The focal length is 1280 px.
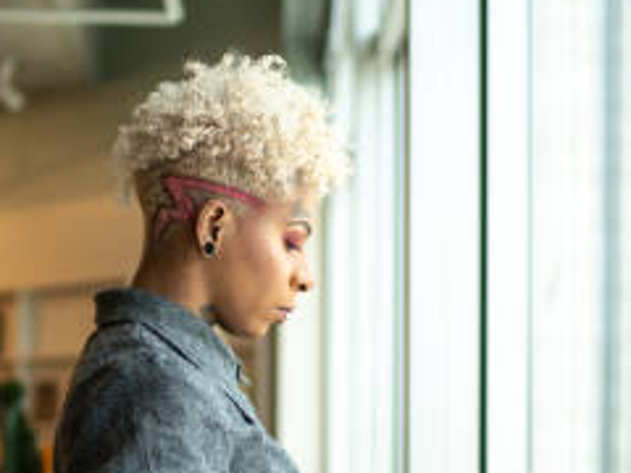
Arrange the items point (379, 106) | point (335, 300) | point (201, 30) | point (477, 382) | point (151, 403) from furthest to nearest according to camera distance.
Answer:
1. point (201, 30)
2. point (335, 300)
3. point (379, 106)
4. point (477, 382)
5. point (151, 403)

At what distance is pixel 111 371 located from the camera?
1262mm

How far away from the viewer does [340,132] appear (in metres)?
1.49

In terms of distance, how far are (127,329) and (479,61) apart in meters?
1.19

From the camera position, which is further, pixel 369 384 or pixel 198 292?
pixel 369 384

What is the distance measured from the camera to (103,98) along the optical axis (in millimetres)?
7422

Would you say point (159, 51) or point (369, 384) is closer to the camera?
point (369, 384)

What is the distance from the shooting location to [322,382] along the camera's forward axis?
535 centimetres

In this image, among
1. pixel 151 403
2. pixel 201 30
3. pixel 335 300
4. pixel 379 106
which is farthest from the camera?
pixel 201 30

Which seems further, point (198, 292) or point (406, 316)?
point (406, 316)

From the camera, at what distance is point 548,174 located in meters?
2.19

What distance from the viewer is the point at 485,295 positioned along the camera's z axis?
2.17 metres

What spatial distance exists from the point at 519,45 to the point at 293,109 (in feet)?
3.07

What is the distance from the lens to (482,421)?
7.20ft

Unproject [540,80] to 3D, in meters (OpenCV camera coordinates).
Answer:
(0.39, -0.27, 2.24)

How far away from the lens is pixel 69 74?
7.37 m

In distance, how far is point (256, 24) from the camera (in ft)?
21.7

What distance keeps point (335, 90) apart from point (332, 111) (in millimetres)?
3701

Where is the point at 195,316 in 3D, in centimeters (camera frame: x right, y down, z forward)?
(-13, 9, 138)

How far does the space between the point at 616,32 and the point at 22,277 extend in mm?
6501

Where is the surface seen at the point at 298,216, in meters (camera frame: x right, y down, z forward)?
(-0.02, -0.02, 1.44)

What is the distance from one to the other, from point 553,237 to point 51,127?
5.95 m

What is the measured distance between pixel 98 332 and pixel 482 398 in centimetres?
102
